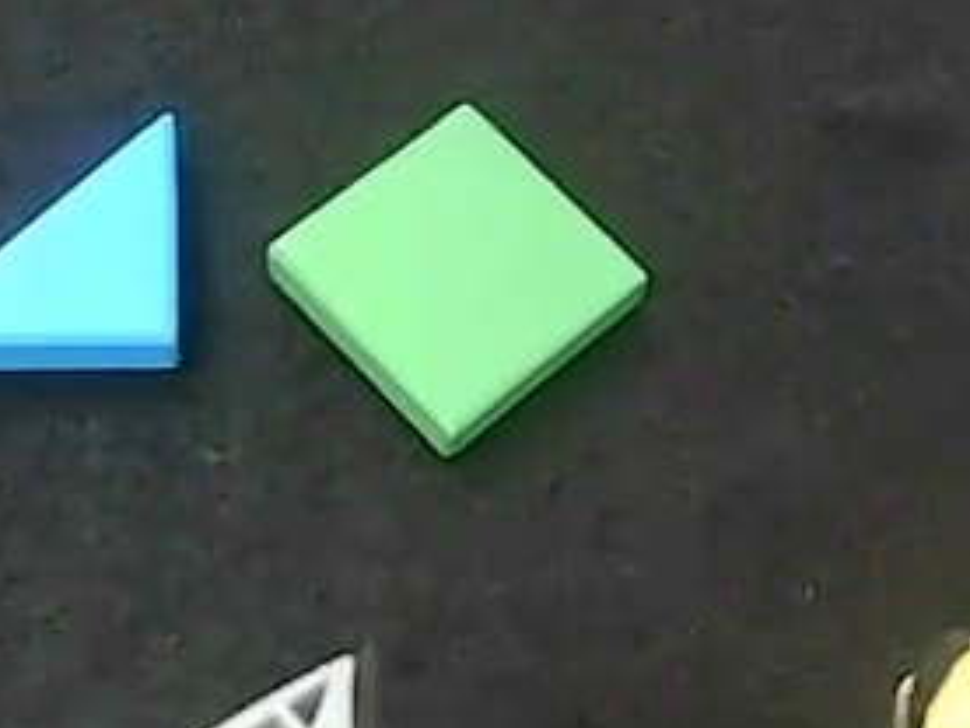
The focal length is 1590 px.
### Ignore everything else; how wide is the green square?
Best guess: 3.5 cm.

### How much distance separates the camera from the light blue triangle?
Roughly 19.4 cm.

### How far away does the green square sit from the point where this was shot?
Somewhere near 19.9 cm.

